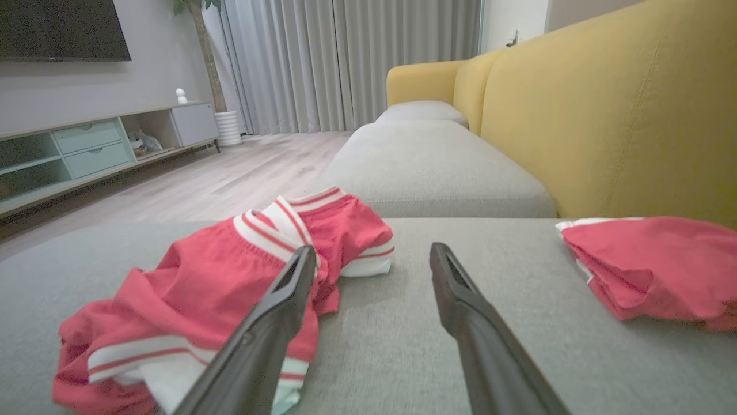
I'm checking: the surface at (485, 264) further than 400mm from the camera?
No
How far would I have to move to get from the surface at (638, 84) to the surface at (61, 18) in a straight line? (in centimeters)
294.4cm
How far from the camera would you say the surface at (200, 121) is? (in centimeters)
260.4cm
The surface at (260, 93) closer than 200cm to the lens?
No
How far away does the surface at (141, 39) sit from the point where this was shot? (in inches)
91.9in
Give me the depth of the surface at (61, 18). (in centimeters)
167.4cm
